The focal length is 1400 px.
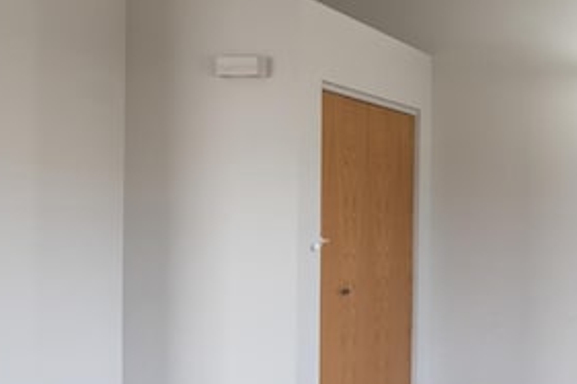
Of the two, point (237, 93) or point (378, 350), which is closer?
point (237, 93)

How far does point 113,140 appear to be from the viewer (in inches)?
249

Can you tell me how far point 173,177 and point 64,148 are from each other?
682 millimetres

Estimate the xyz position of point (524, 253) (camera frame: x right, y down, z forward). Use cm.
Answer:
(146, 38, 867)

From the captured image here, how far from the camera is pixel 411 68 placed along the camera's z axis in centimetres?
827

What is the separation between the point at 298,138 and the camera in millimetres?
6384

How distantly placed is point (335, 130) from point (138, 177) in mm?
1112

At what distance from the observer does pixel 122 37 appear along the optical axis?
6.40 meters

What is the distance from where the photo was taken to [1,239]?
539 cm

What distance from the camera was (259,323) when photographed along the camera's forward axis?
6390mm

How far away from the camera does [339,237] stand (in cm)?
709

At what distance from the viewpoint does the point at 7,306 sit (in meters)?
5.44

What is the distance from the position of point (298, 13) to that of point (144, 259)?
4.37ft

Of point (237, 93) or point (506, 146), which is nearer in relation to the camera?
point (237, 93)

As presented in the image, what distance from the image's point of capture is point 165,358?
21.0 feet

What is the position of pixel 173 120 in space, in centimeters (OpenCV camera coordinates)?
(-53, -33, 640)

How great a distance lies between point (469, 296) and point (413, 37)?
165 cm

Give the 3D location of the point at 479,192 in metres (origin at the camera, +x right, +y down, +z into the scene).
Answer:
(1.19, 0.00, 8.72)

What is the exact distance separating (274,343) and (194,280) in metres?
0.47

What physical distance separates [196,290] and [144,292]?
236mm

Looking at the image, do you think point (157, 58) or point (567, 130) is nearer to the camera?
point (157, 58)
